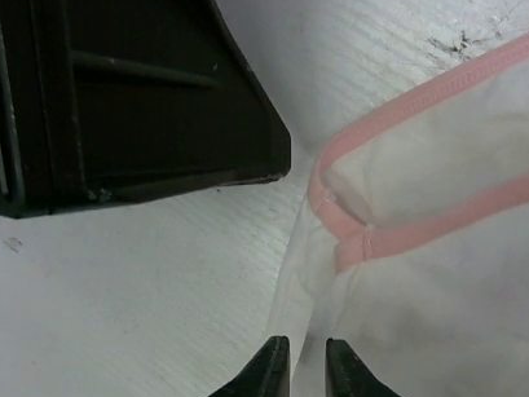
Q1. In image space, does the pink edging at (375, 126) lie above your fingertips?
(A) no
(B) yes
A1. (B) yes

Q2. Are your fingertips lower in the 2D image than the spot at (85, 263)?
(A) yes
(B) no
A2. (A) yes

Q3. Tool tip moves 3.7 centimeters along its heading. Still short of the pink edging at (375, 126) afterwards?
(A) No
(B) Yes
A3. (B) Yes

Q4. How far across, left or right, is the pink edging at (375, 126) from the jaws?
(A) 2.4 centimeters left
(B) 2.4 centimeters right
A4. (B) 2.4 centimeters right

